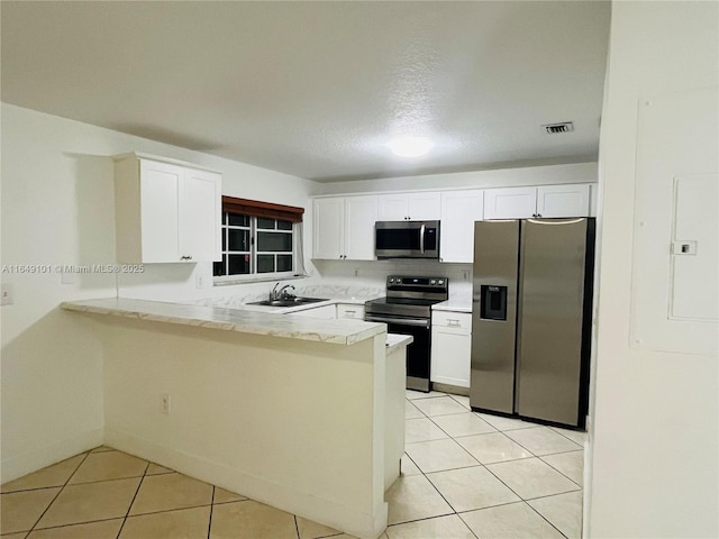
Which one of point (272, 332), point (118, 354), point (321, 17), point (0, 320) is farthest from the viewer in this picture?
point (118, 354)

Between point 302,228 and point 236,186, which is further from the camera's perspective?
point 302,228

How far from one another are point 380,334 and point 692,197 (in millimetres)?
1336

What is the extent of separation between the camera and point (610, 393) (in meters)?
1.35

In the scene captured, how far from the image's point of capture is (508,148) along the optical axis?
3.54 meters

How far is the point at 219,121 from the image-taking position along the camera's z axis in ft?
9.22

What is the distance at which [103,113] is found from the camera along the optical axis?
267 centimetres

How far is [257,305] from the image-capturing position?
413 cm

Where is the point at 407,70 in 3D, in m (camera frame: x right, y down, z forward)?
(0.23, -0.95, 1.99)

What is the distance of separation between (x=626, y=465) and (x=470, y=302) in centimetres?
304

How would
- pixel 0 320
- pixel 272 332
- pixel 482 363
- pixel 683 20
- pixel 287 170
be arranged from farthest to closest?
1. pixel 287 170
2. pixel 482 363
3. pixel 0 320
4. pixel 272 332
5. pixel 683 20

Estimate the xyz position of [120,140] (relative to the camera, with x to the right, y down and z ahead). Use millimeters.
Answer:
(-1763, -950, 3080)

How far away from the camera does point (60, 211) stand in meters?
2.75

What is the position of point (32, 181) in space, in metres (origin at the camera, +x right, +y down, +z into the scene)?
(-2.05, -0.55, 2.61)

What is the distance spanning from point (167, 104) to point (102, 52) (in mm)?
645

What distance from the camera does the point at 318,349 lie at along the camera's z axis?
2.18 metres

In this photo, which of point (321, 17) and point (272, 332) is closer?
point (321, 17)

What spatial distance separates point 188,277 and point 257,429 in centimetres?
171

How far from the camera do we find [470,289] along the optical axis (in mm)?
4520

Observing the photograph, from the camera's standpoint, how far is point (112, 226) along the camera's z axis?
10.0 feet

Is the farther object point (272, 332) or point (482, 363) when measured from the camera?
point (482, 363)

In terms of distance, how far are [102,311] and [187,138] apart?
145 cm

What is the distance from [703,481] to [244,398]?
207 cm
